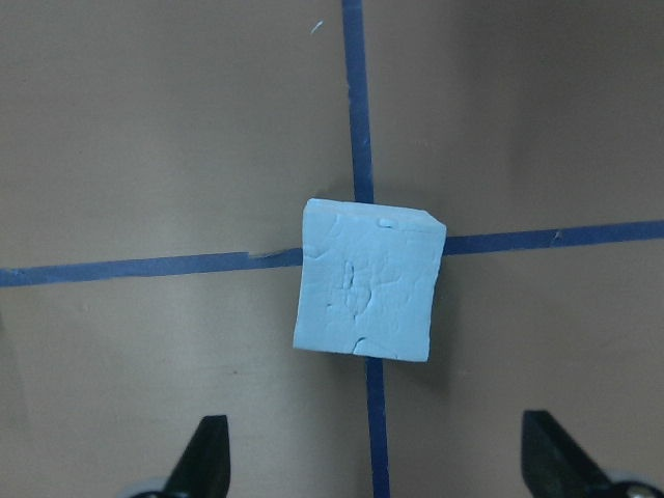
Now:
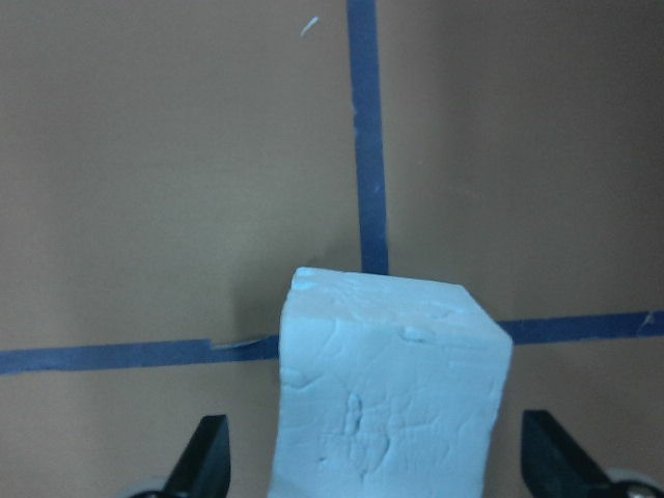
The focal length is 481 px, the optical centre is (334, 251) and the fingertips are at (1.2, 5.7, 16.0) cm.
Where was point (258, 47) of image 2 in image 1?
[282, 42]
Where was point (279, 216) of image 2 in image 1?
[296, 162]
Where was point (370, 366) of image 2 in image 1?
[358, 243]
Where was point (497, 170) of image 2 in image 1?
[449, 128]
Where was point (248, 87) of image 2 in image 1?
[274, 70]
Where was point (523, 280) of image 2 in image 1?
[468, 207]
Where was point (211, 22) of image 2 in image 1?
[249, 24]
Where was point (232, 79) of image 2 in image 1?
[264, 64]
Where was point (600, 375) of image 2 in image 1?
[525, 275]
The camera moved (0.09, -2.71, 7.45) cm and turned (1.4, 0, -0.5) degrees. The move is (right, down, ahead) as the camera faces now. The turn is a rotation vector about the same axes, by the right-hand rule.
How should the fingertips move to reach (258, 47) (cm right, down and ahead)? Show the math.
In image 1: (282, 42)
Lens distortion: small
Without the rotation = (282, 42) rotated by (-1.4, 0, 0.5) degrees = (284, 55)
Parallax in x = 284 − 258 = 26 px
Pixels from centre = 284 − 334 = -50 px
Depth = (focal length × move right − pixels from centre × move ahead) / parallax = (481 × 0.09 − (-50) × 7.45) / 26 = (43.29 − (-372.5)) / 26 = 415.79 / 26 = 16.0 cm
Right of the camera = (x − centre x) × depth / focal length = (258 − 334) × 16.0 / 481 = -2.5 cm
Down from the camera = (y − centre y) × depth / focal length = (47 − 251) × 16.0 / 481 = -6.8 cm
From the fingertips = (right, down, depth) − fingertips = (-2.5, -6.8, 16.0) − (1.2, 5.7, 16.0) = (-3.7, -12.5, 0.0) cm
Would the fingertips close on that exact spot? no
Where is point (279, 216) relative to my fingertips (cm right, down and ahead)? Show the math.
In image 1: (296, 162)
Lens distortion: small
Without the rotation = (296, 162) rotated by (-1.4, 0, 0.5) degrees = (297, 174)
Parallax in y = 174 − 216 = -42 px
Pixels from centre = 174 − 251 = -77 px
Depth = (focal length × move down − pixels from centre × move ahead) / parallax = (481 × (-2.71) − (-77) × 7.45) / (-42) = (-1303.51 − (-573.65)) / (-42) = -729.86 / (-42) = 17.4 cm
Right of the camera = (x − centre x) × depth / focal length = (279 − 334) × 17.4 / 481 = -2.0 cm
Down from the camera = (y − centre y) × depth / focal length = (216 − 251) × 17.4 / 481 = -1.3 cm
From the fingertips = (right, down, depth) − fingertips = (-2.0, -1.3, 17.4) − (1.2, 5.7, 16.0) = (-3.2, -7.0, 1.4) cm
Would the fingertips close on that exact spot? no
